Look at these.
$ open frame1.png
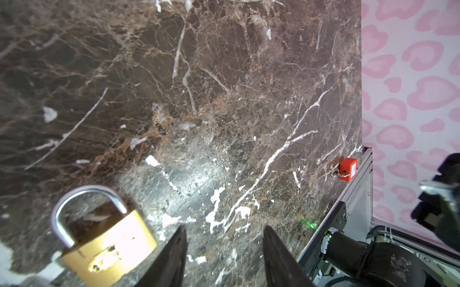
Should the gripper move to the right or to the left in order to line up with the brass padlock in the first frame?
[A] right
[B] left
B
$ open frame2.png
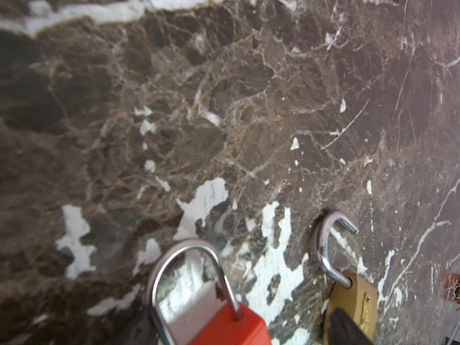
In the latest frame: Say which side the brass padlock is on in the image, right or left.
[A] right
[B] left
A
